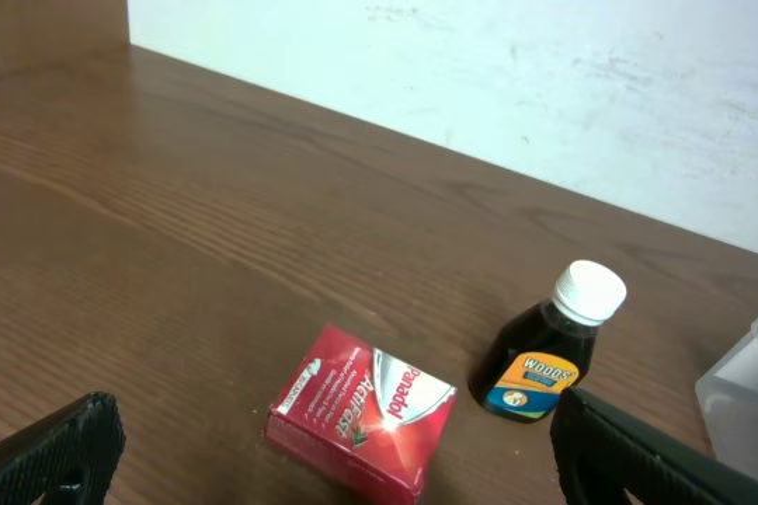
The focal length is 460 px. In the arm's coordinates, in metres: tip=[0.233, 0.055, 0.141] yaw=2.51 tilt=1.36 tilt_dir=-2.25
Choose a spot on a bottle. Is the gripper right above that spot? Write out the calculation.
Bottle: pixel (536, 362)
Where the gripper would land: below the picture
Offset right in the picture ≈ 0.144 m
Offset up in the picture ≈ 0.111 m
Picture right, in the arm's axes = (cos(yaw), sin(yaw)) = (cos(2.51), sin(2.51)) = (-0.807, 0.590)
Picture up, in the arm's axes = (-sin(yaw), cos(yaw)) = (-0.590, -0.807)
Move = offset right × picture right + offset up × picture up = 0.144 × (-0.807, 0.590) + 0.111 × (-0.590, -0.807) = (-0.182, -0.005) m
Goal = tip + move = (0.233, 0.055) + (-0.182, -0.005) = (0.051, 0.050) m
Distance to move = √((-0.182)² + (-0.005)²) = 0.182 m
Lined up (within 0.02 m)? 0.182 ≥ 0.02, so no
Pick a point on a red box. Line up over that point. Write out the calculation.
Red box: pixel (358, 411)
Where the gripper would land: below the picture
Offset right in the picture ≈ 0.044 m
Offset up in the picture ≈ 0.084 m
Picture right, in the arm's axes = (cos(yaw), sin(yaw)) = (cos(2.51), sin(2.51)) = (-0.807, 0.590)
Picture up, in the arm's axes = (-sin(yaw), cos(yaw)) = (-0.590, -0.807)
Move = offset right × picture right + offset up × picture up = 0.044 × (-0.807, 0.590) + 0.084 × (-0.590, -0.807) = (-0.085, -0.042) m
Goal = tip + move = (0.233, 0.055) + (-0.085, -0.042) = (0.148, 0.013) m
Distance to move = √((-0.085)² + (-0.042)²) = 0.095 m
Already lined up (within 0.02 m)? 0.095 ≥ 0.02, so no
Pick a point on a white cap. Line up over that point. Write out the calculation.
White cap: pixel (590, 292)
Where the gripper would land: below the picture
Offset right in the picture ≈ 0.147 m
Offset up in the picture ≈ 0.116 m
Picture right, in the arm's axes = (cos(yaw), sin(yaw)) = (cos(2.51), sin(2.51)) = (-0.807, 0.590)
Picture up, in the arm's axes = (-sin(yaw), cos(yaw)) = (-0.590, -0.807)
Move = offset right × picture right + offset up × picture up = 0.147 × (-0.807, 0.590) + 0.116 × (-0.590, -0.807) = (-0.187, -0.007) m
Goal = tip + move = (0.233, 0.055) + (-0.187, -0.007) = (0.046, 0.048) m
Distance to move = √((-0.187)² + (-0.007)²) = 0.187 m
Already lined up (within 0.02 m)? 0.187 ≥ 0.02, so no
